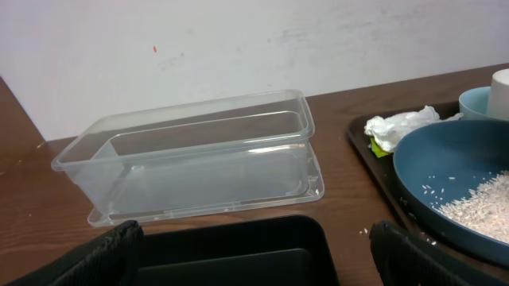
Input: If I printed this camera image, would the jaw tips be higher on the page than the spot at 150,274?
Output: yes
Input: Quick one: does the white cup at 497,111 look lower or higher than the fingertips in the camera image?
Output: higher
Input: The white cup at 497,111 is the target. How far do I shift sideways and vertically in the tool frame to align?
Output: right by 317 mm; down by 38 mm
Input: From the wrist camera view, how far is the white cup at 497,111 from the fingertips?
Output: 405 mm
